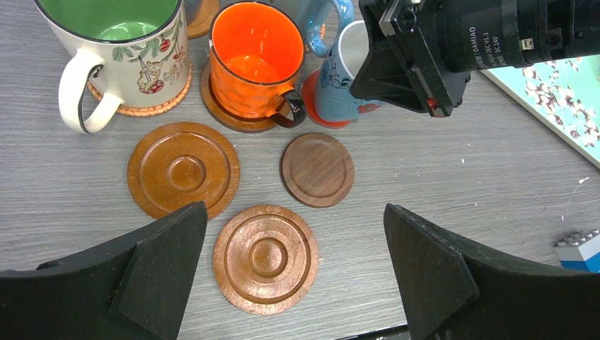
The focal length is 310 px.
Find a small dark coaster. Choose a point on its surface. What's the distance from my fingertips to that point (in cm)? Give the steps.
Where the fingertips would meet: pixel (293, 208), depth ≈ 14.9 cm
Small dark coaster: pixel (318, 169), depth ≈ 35.7 cm
Ahead = object depth − fingertip depth = 35.7 − 14.9 = 20.8 cm
Right of the fingertips ≈ 2.5 cm
Down from the fingertips ≈ -2.0 cm
Distance = √(ahead² + right² + down²) = √(20.8² + 2.5² + (-2.0)²) = 21.0 cm
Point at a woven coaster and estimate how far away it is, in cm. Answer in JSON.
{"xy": [152, 108], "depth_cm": 32.0}
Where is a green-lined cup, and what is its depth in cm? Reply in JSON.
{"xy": [135, 64], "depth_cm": 24.4}
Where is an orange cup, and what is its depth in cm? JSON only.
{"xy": [256, 60], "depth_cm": 35.3}
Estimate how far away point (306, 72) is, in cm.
39.2
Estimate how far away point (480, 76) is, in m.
0.48
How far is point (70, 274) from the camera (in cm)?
6.2
